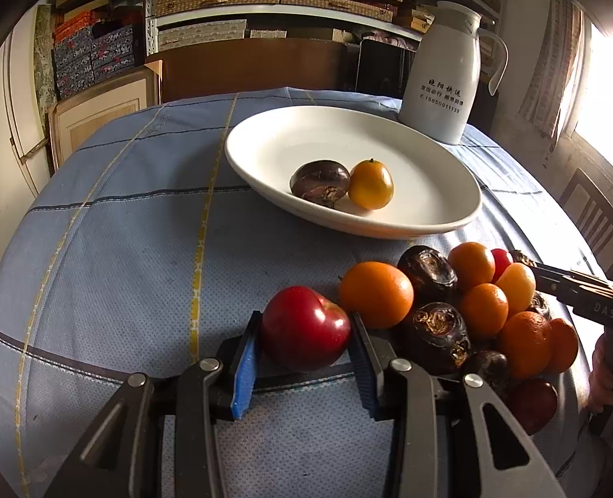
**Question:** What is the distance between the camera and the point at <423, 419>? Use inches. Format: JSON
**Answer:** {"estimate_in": 2.0}

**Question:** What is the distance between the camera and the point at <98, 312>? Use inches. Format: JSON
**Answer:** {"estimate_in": 4.6}

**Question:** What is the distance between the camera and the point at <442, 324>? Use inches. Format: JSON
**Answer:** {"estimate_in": 4.6}

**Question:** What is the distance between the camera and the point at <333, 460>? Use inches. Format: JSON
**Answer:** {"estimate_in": 3.3}

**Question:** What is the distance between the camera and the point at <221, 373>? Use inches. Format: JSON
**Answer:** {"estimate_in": 2.9}

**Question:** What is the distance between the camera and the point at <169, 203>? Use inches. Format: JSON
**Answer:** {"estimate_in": 7.6}

